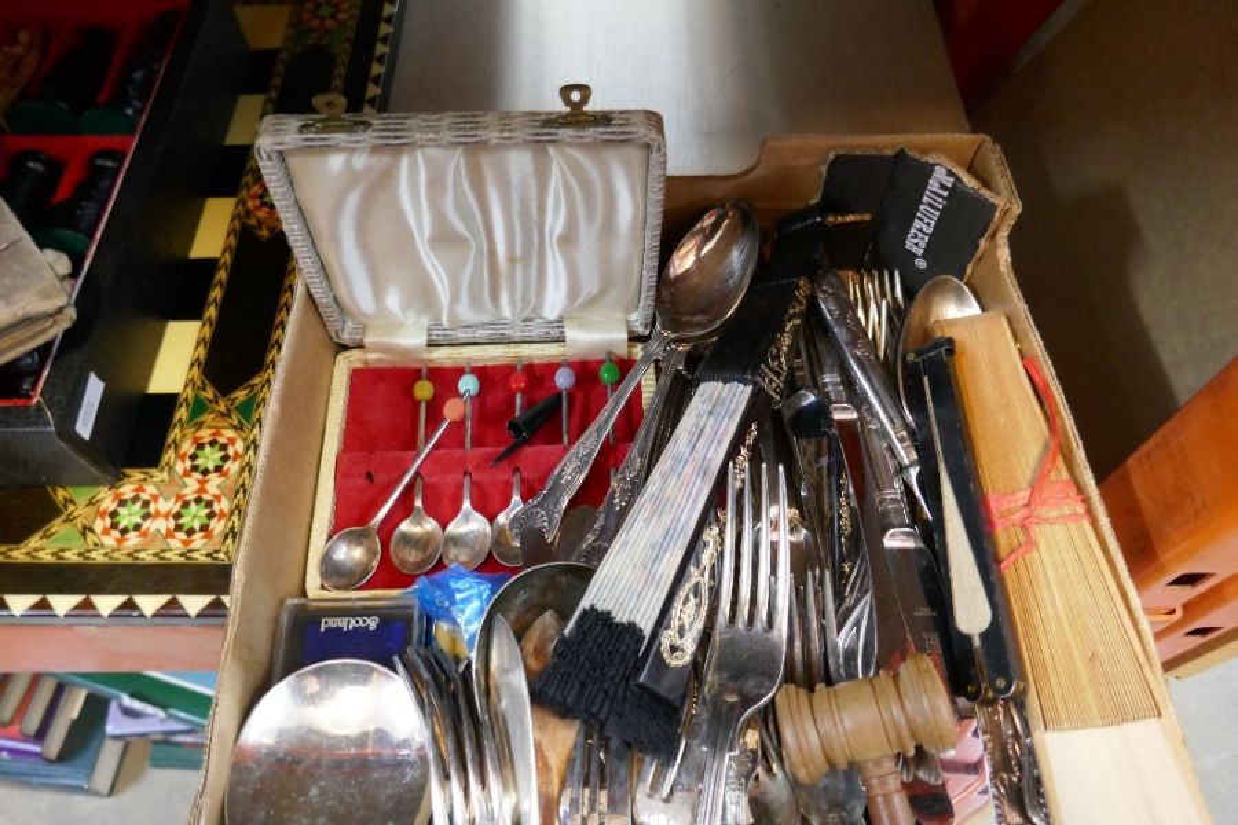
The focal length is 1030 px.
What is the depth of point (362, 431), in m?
0.492
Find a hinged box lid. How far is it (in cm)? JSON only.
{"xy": [473, 224], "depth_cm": 45.7}
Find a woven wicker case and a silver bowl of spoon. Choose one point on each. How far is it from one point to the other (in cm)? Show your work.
Woven wicker case: at (461, 134), depth ≈ 41.5 cm
Silver bowl of spoon: at (363, 539), depth ≈ 45.9 cm
Gap across the image ≈ 17.6 cm
Depth gap = 45.9 − 41.5 = 4.4 cm
Straight-line distance = √(gap across the image² + depth gap²) = √(17.6² + 4.4²) = 18.1 cm
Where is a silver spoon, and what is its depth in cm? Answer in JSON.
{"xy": [677, 319], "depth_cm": 49.2}
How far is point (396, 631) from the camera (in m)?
0.433
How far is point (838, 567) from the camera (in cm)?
41.5
